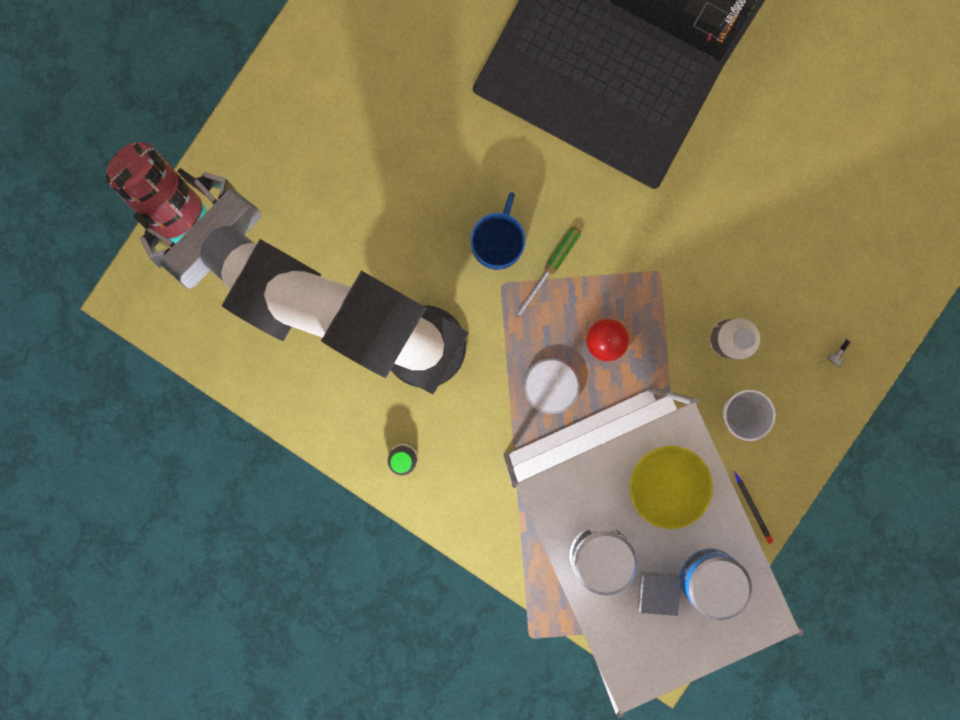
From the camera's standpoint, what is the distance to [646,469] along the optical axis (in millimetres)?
2543

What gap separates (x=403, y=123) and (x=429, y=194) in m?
0.12

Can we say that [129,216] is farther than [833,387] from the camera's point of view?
Yes

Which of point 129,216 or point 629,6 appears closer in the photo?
point 629,6

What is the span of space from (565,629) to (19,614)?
131.1 cm

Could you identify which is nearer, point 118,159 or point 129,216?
point 118,159

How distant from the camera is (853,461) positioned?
4.03m

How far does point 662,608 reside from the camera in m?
2.51

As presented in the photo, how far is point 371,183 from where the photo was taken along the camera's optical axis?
3.19m

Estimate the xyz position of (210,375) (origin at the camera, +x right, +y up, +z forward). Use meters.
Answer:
(-0.410, -0.024, 3.191)

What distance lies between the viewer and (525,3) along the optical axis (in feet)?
10.42

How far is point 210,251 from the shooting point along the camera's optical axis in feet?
9.31

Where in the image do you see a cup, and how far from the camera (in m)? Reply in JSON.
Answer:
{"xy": [749, 415], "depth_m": 3.191}

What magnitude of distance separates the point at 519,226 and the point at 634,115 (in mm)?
262

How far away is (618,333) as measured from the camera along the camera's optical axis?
10.291 ft

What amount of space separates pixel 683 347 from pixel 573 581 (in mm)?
730

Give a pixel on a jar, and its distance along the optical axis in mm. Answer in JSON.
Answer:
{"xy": [154, 190], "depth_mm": 2948}

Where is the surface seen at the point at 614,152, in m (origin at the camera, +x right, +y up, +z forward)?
(0.204, 0.314, 3.178)

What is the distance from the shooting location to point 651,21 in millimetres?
3161
